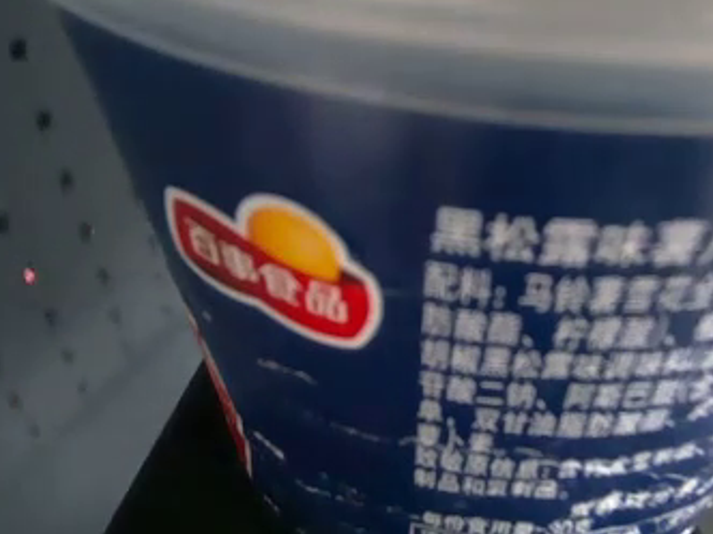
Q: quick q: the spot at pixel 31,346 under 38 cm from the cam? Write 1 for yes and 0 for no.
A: 1
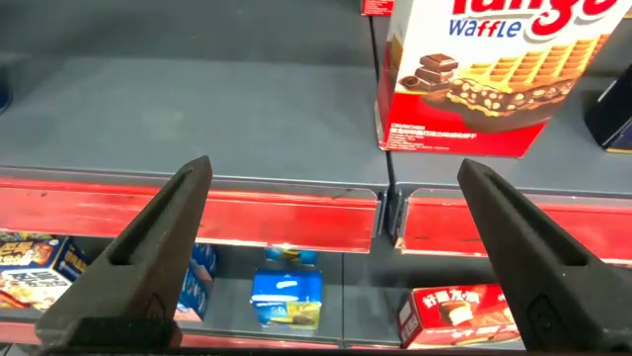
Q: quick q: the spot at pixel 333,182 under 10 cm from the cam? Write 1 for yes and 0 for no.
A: 0
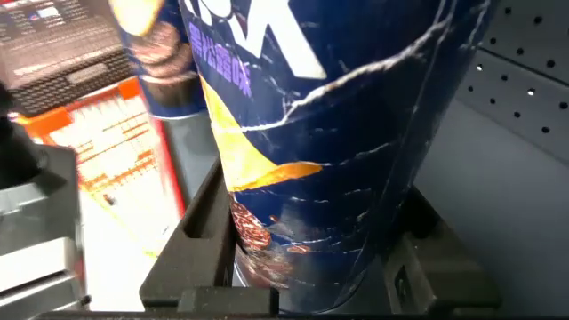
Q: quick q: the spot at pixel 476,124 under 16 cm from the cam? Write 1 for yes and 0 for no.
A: 0
